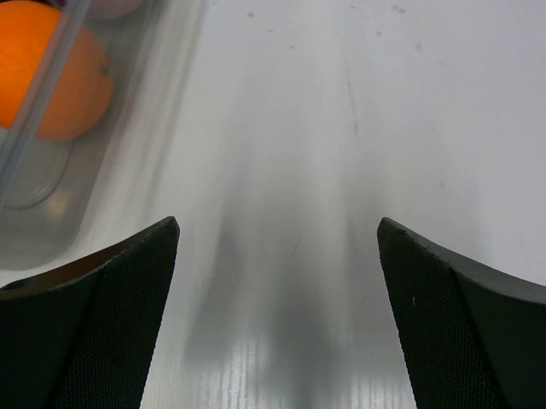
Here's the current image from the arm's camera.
1. How far is pixel (328, 51) to pixel (27, 102)?
[A] 61 cm
[B] 19 cm
[C] 110 cm
[D] 34 cm
[B]
2. Do you think pixel (165, 345) or pixel (12, 136) is closer to the camera?
[A] pixel (12, 136)
[B] pixel (165, 345)
[A]
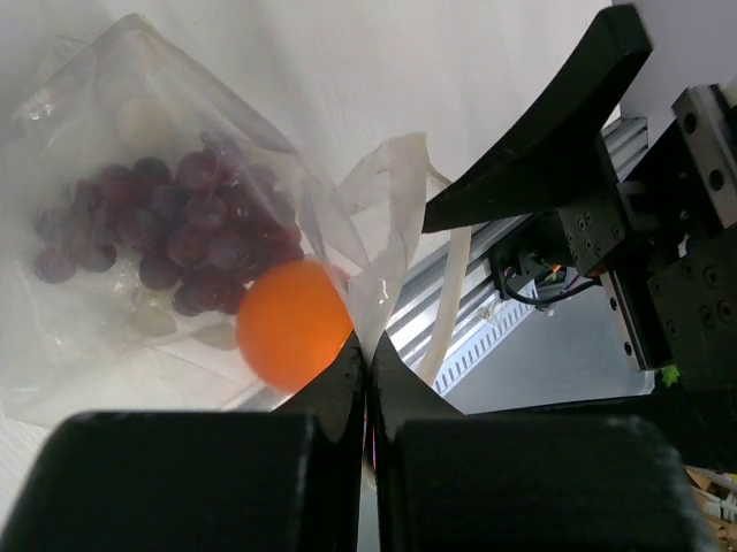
3. How far is pixel (173, 354) to pixel (539, 277)?
[A] 77 cm
[B] 43 cm
[B]
4. Do you think pixel (173, 354) or pixel (324, 382) is closer to the camera?
[A] pixel (173, 354)
[B] pixel (324, 382)
[B]
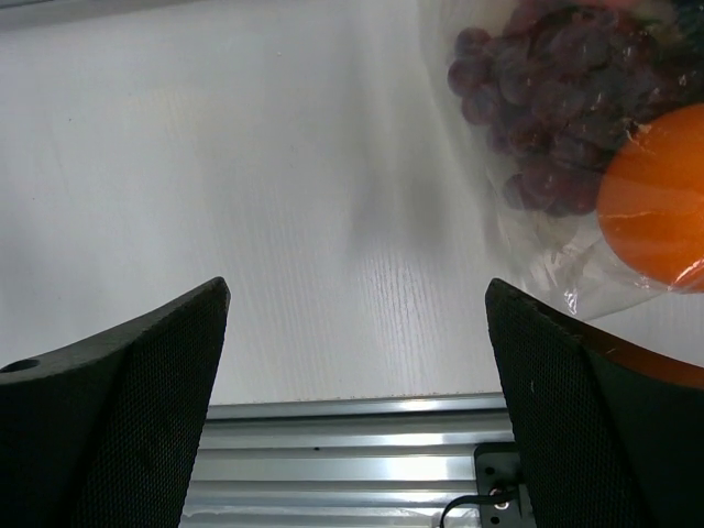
5. How far is pixel (531, 464) to pixel (155, 176)?
[A] 22 cm
[B] 16 cm
[C] 11 cm
[D] 31 cm
[D]
6. Do you think pixel (155, 176) or pixel (87, 403) is closer to the camera?
[A] pixel (155, 176)
[B] pixel (87, 403)
[B]
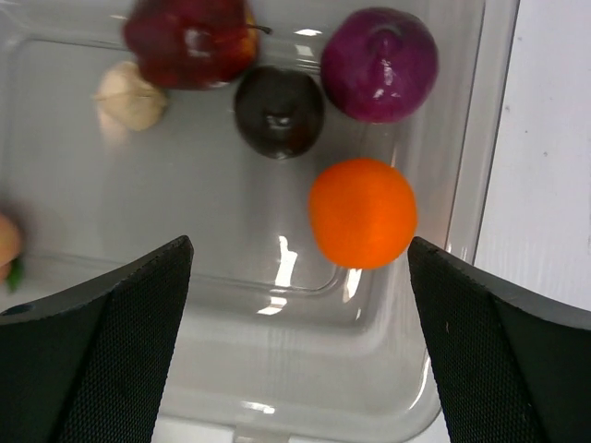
7. How far is pixel (219, 363) to pixel (398, 210)?
[A] 20 cm
[B] 39 cm
[A]
